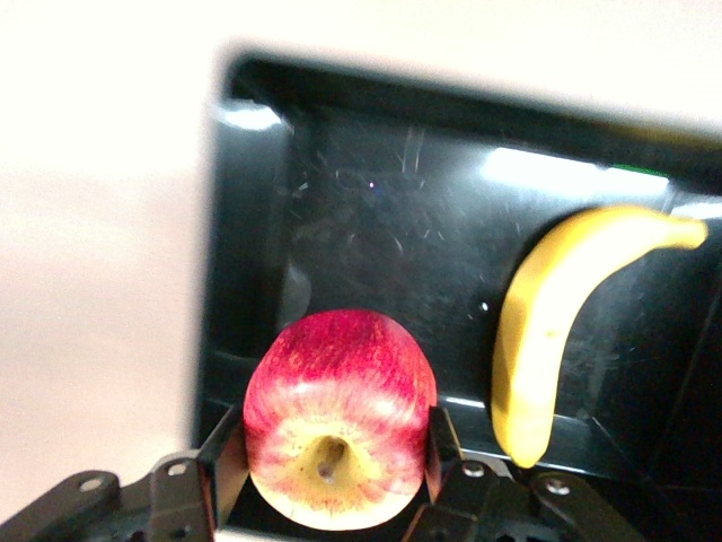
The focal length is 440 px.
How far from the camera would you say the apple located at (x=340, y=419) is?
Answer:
From the viewpoint of this photo, the apple located at (x=340, y=419) is 129 mm away.
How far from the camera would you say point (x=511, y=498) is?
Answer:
From the viewpoint of this photo, point (x=511, y=498) is 108 mm away.
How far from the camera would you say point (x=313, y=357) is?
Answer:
From the viewpoint of this photo, point (x=313, y=357) is 137 mm away.
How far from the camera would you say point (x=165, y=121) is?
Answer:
From the viewpoint of this photo, point (x=165, y=121) is 276 mm away.
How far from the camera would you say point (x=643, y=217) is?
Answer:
From the viewpoint of this photo, point (x=643, y=217) is 244 mm away.
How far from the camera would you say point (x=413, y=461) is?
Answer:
From the viewpoint of this photo, point (x=413, y=461) is 135 mm away.
